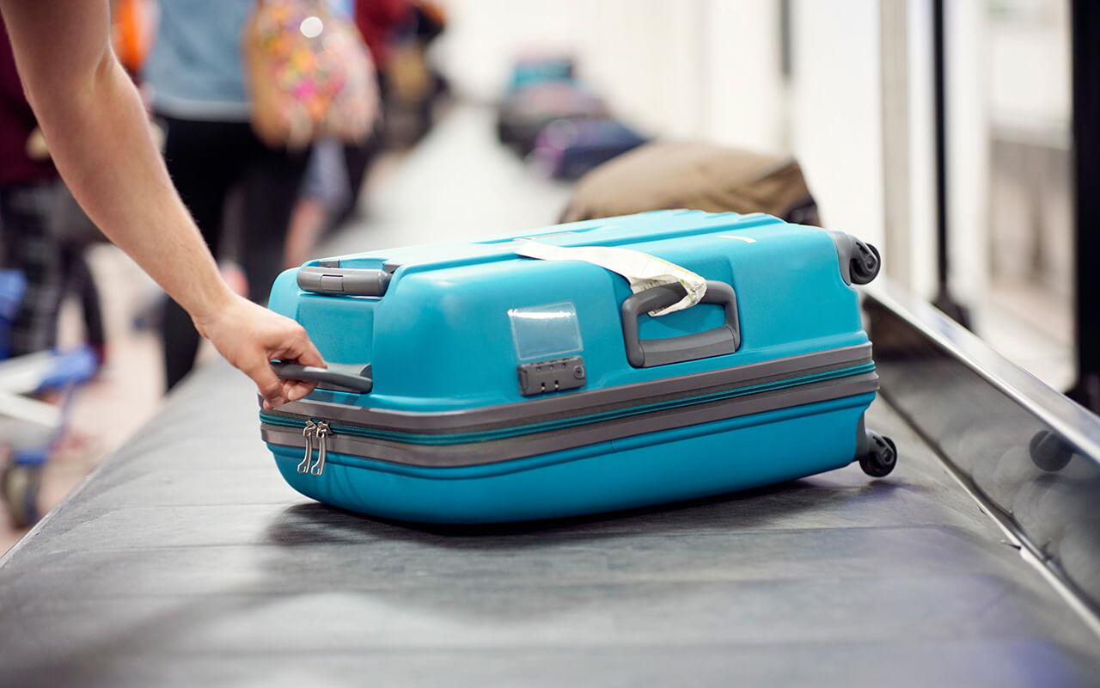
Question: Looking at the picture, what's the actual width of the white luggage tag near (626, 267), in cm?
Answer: 4.2 cm

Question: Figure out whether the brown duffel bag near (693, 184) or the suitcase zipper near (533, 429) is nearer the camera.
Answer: the suitcase zipper

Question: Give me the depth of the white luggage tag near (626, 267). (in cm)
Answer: It's 178.0 cm away.

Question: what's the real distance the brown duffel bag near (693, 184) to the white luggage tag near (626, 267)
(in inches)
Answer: That's roughly 32.3 in.

